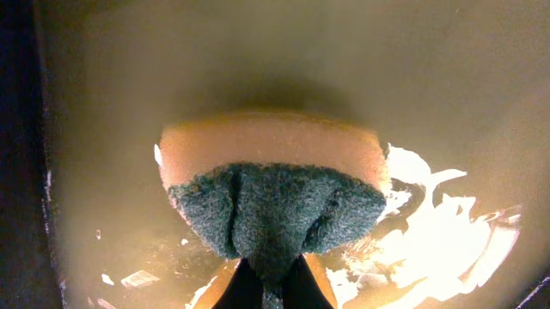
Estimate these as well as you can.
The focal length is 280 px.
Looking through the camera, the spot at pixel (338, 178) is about 7.1 cm away.
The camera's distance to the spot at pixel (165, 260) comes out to 9.5 cm.
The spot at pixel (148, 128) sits 7.4 cm from the camera.
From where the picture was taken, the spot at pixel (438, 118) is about 7.7 cm away.
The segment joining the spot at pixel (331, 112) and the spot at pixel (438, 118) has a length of 3.1 cm.
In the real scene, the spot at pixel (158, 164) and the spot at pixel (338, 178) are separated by 5.0 cm, point to point.
